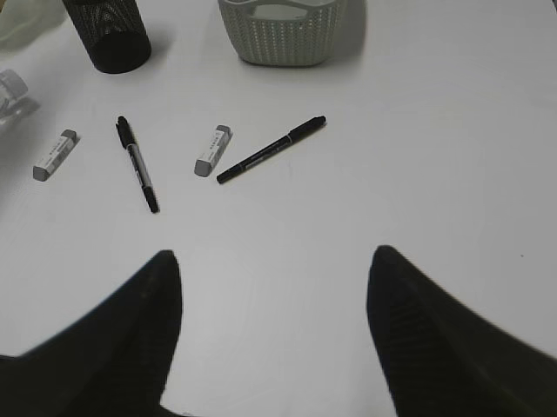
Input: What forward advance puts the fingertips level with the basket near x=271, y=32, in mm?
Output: About 407 mm
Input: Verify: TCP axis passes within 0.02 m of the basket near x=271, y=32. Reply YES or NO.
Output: NO
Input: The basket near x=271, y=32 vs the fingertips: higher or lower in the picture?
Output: Higher
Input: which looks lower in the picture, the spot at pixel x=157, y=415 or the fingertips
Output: The spot at pixel x=157, y=415
